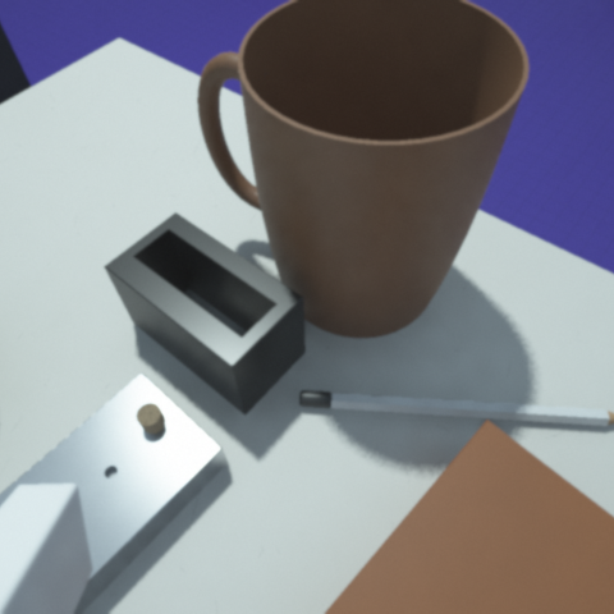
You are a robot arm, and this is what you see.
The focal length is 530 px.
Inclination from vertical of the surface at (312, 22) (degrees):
0
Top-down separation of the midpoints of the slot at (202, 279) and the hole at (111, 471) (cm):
8
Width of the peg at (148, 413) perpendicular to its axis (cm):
1
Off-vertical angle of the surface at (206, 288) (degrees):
0
